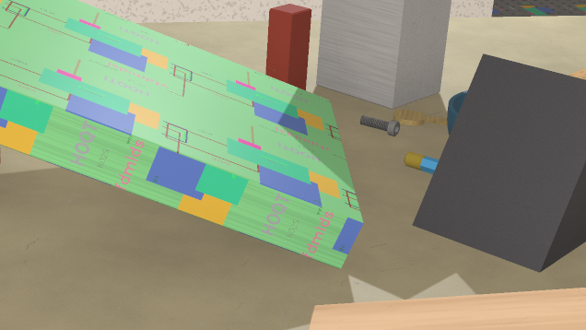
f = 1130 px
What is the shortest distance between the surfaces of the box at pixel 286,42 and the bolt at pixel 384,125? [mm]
Approximately 54 millimetres
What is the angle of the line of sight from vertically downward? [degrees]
Approximately 68 degrees
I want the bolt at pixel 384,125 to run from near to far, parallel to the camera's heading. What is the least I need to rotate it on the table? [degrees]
Approximately 59 degrees
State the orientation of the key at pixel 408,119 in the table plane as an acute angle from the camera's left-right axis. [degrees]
Approximately 11 degrees
